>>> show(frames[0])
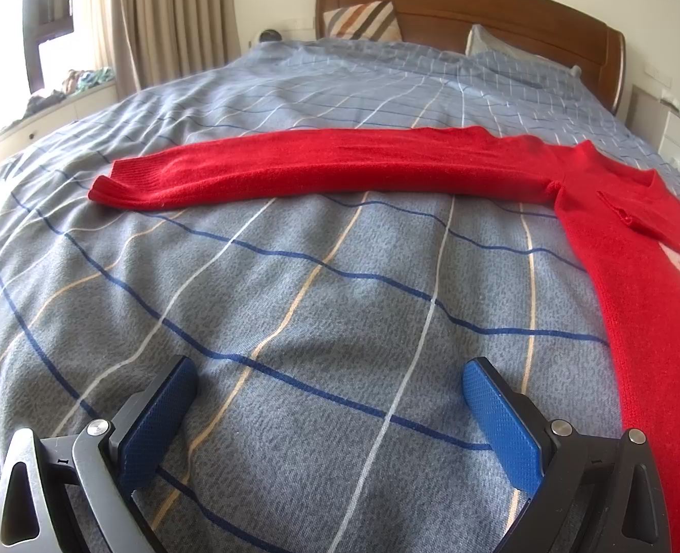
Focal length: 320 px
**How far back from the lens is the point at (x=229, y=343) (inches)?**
approximately 4 in

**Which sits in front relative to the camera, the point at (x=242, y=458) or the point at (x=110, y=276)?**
the point at (x=242, y=458)

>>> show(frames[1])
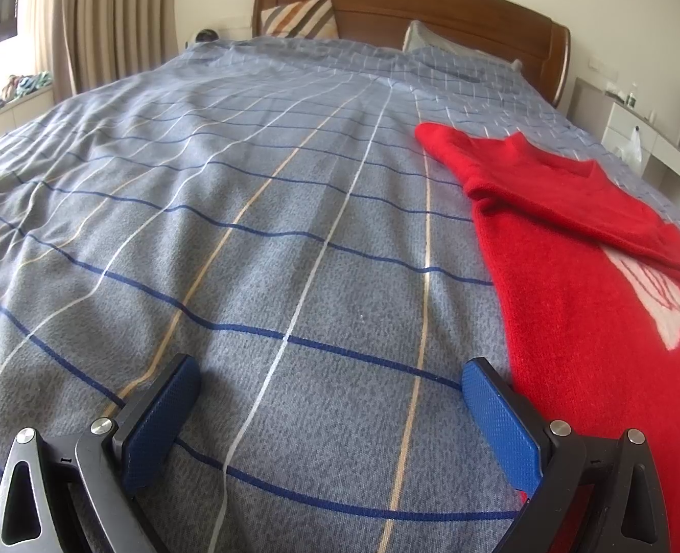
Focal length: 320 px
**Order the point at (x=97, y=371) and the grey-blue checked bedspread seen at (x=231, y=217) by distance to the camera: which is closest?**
the point at (x=97, y=371)

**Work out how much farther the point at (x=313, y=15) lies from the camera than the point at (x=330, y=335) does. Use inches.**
approximately 44 in

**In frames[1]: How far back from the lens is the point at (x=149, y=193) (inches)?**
approximately 6 in

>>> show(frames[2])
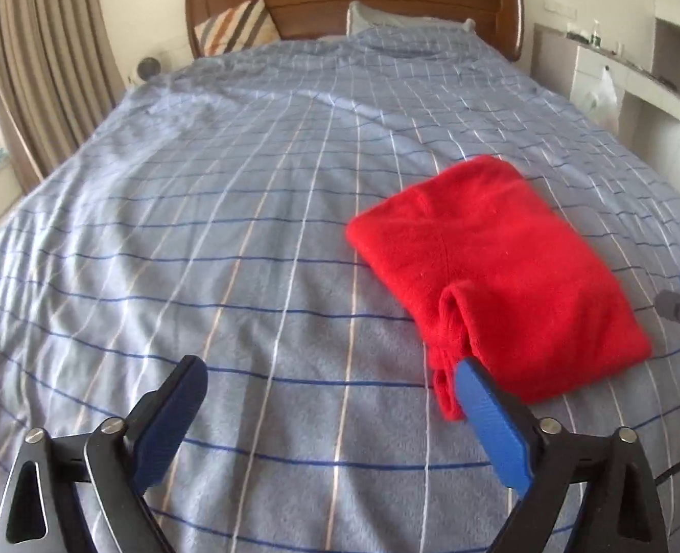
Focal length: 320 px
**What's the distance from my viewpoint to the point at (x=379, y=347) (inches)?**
approximately 8 in

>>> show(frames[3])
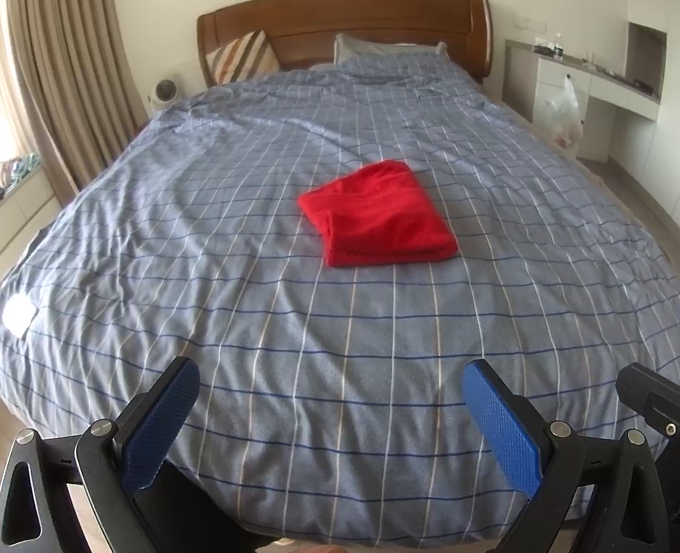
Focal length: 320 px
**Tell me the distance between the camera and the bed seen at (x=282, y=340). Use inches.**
approximately 14 in

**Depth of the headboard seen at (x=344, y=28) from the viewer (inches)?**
approximately 56 in

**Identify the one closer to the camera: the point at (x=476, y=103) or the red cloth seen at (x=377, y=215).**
the red cloth seen at (x=377, y=215)

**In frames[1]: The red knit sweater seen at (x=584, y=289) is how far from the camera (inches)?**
approximately 5 in

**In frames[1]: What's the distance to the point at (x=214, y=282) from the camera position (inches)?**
approximately 5 in

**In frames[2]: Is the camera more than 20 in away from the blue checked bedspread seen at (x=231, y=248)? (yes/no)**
no

